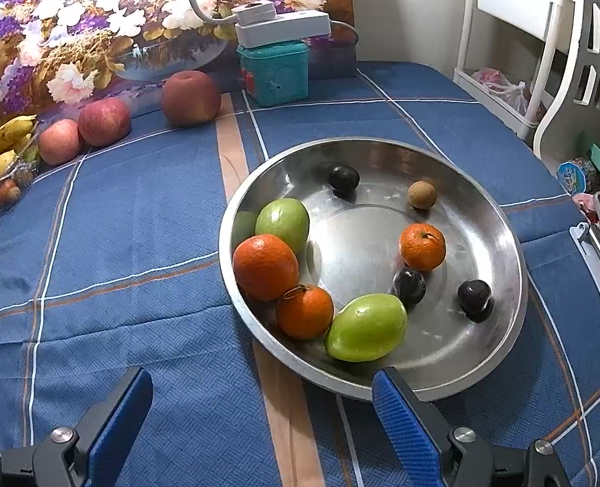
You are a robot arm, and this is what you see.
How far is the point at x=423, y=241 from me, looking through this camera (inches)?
8.4 inches.
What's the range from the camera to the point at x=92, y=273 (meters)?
0.232 meters.
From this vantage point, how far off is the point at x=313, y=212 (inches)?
10.6 inches.
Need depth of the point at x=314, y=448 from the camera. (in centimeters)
15.4 centimeters.
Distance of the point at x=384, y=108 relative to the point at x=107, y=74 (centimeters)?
39.5 centimeters.
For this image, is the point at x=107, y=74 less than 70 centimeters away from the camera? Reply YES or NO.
YES.
